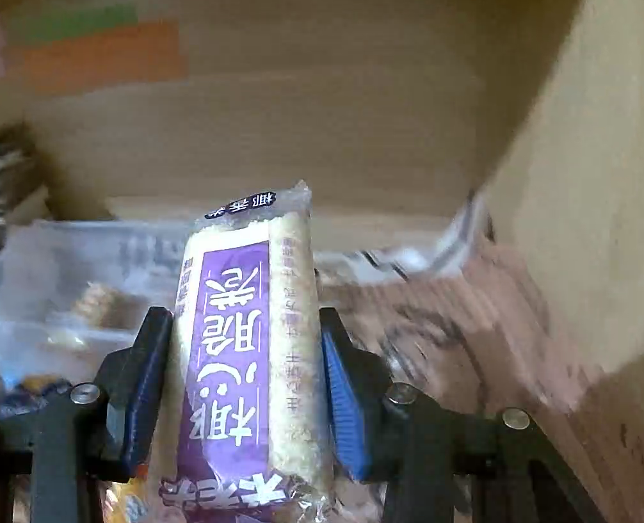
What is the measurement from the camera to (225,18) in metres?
0.320

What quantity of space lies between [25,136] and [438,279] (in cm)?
51.6

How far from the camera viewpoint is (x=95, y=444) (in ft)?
0.200

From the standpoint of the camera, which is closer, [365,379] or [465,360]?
[365,379]

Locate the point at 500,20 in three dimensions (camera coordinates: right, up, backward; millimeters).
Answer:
(180, 214, -294)

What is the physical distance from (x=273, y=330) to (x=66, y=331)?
0.187 m

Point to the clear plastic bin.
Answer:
(40,305)

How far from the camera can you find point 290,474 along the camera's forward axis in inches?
2.97

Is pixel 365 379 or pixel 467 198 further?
pixel 467 198

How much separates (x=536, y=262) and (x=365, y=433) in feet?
0.899

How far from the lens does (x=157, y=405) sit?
3.34 inches

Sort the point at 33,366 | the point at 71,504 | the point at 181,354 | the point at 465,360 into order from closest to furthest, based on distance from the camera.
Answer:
the point at 71,504 < the point at 181,354 < the point at 33,366 < the point at 465,360

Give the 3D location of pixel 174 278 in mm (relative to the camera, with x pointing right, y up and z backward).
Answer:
(-158, -20, -405)

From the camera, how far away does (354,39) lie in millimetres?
337

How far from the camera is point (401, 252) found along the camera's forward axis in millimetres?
455

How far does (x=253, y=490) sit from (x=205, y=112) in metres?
0.374

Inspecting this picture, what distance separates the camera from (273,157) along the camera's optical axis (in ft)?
1.312

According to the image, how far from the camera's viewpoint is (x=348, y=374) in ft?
0.285

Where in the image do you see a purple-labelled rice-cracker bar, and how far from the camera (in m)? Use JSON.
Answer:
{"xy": [244, 356], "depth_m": 0.095}
